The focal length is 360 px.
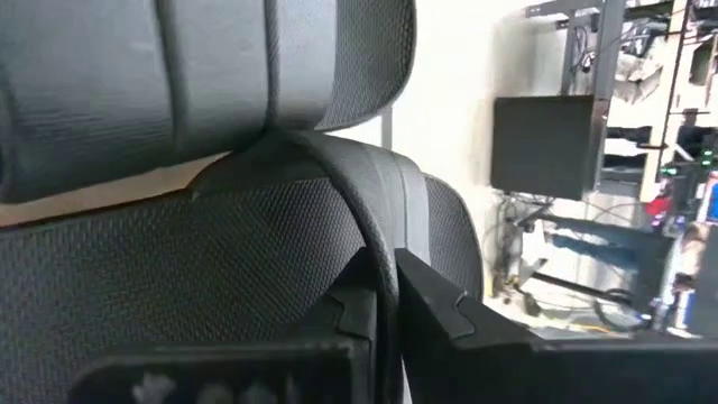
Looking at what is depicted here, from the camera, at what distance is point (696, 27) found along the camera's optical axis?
2.04m

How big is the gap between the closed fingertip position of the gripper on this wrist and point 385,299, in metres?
0.03

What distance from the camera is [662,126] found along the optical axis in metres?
2.06

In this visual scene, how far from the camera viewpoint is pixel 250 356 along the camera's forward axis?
0.117 ft

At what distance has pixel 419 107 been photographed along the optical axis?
5.977 ft

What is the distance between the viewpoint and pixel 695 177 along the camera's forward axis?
224.3 centimetres

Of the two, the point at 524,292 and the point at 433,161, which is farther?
the point at 524,292

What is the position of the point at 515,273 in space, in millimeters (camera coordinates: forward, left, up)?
(2719, -1178, -550)

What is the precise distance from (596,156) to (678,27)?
77.6 centimetres

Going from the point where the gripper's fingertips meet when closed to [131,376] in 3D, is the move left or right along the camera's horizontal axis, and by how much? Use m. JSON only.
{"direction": "left", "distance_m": 0.033}

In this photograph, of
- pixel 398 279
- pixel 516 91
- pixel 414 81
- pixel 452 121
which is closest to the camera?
pixel 398 279

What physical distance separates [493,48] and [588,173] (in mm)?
922

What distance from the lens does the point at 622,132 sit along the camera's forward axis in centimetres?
222.7

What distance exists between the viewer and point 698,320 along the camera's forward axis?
212.3 centimetres

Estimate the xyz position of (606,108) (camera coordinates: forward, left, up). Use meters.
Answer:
(2.071, -1.423, 0.520)

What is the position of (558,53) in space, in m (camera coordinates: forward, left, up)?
(2.883, -1.595, 1.161)

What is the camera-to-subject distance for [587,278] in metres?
2.82

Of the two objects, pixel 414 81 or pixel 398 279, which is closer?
pixel 398 279

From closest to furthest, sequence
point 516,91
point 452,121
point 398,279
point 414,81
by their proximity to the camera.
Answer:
point 398,279
point 414,81
point 452,121
point 516,91

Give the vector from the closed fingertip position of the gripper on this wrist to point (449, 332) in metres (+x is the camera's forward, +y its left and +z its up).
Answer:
(-0.048, -0.005, -0.004)

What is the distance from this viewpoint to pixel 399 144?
176.4 centimetres

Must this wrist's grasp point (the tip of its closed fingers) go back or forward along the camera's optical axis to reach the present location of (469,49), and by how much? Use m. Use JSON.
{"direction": "forward", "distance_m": 1.935}

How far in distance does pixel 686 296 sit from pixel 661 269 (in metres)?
0.20

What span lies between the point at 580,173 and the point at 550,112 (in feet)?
1.27

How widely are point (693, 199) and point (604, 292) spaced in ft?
2.57

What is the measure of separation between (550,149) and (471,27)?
840mm

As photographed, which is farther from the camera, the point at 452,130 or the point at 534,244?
the point at 534,244
